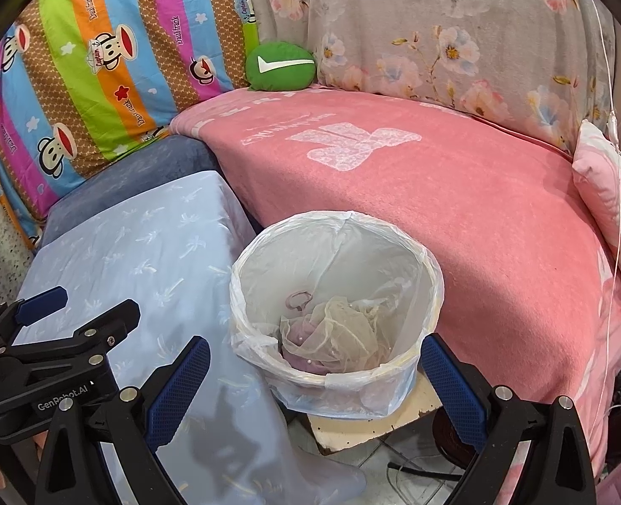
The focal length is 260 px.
Is a pale blue palm-print cloth visible? (Y/N)
=> Y
What distance is there between the pink blanket near (x=461, y=194) and the surface at (x=337, y=97) in cm? Leave out the unit.
=> 72.2
Where in the image do you see a white plastic bag, and how far from the camera (in cm)?
=> (x=430, y=274), 28.5 cm
Which one is closer up, the surface at (x=496, y=118) or the surface at (x=420, y=210)?
=> surface at (x=420, y=210)
